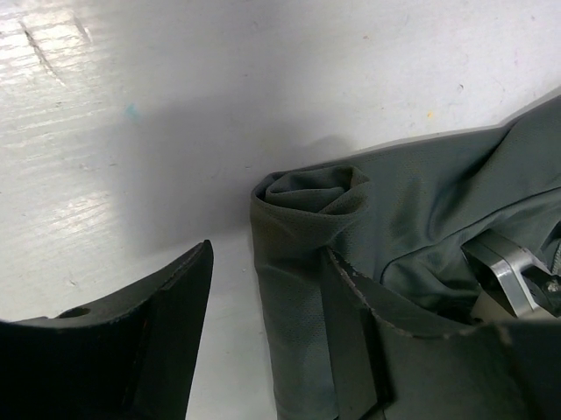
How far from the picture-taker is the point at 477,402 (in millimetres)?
38

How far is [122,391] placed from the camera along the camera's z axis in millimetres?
68

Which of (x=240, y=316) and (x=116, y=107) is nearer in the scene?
(x=116, y=107)

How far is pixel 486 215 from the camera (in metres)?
0.211

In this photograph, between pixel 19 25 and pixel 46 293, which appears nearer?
pixel 19 25

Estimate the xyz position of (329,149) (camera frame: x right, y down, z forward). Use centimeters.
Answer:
(2.4, -3.1, 16.8)

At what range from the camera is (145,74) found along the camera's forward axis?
0.128 m

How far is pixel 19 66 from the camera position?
115mm

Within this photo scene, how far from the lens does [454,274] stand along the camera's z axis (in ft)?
0.748

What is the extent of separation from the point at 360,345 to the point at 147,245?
11.4 cm

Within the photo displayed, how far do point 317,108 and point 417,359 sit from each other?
0.423ft

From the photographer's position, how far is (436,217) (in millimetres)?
203

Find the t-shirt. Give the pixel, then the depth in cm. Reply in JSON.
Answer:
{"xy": [298, 262], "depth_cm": 15.8}

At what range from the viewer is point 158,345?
8.6 cm

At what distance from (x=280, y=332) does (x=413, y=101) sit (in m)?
0.136

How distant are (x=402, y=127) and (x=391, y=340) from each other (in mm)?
144

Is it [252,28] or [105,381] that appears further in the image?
[252,28]

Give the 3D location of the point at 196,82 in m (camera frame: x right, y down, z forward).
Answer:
(-0.033, -0.051, 0.135)
